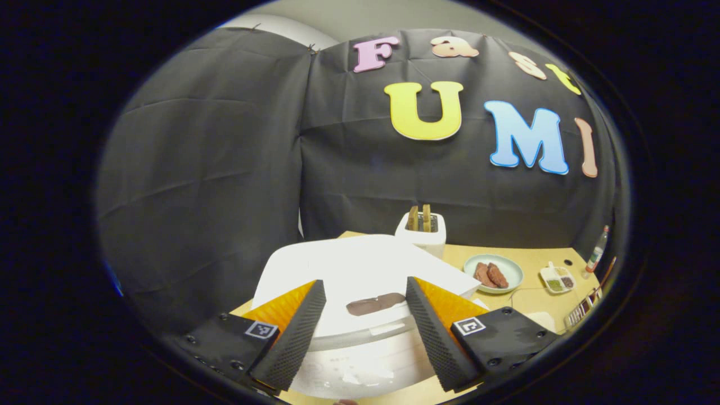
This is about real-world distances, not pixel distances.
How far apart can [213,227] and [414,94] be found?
1.09 metres

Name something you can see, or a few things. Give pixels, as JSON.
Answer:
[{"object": "white rice cooker", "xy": [360, 265]}, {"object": "white toaster", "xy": [422, 230]}, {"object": "dark brown bar-shaped button", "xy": [374, 304]}, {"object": "small bottle", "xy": [597, 253]}]

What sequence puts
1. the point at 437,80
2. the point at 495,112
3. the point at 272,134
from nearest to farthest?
the point at 495,112 → the point at 437,80 → the point at 272,134

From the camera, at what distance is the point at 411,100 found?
0.64 meters

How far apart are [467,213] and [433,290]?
0.64 metres

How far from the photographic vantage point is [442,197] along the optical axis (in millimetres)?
671

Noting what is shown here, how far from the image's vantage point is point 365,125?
761mm

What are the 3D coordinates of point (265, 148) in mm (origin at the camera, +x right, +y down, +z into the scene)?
(-476, -314, 761)

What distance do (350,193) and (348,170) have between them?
0.13 metres

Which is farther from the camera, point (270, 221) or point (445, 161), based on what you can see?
point (270, 221)

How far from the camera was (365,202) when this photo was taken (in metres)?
0.84

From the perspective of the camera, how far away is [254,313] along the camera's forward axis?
0.257 feet

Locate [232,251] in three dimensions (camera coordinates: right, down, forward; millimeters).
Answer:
(-594, 247, 649)

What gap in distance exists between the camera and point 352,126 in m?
0.79

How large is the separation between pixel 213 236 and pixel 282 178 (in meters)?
0.49

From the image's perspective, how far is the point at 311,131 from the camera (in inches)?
35.82

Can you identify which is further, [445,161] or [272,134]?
[272,134]

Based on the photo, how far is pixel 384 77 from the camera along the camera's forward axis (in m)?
0.67
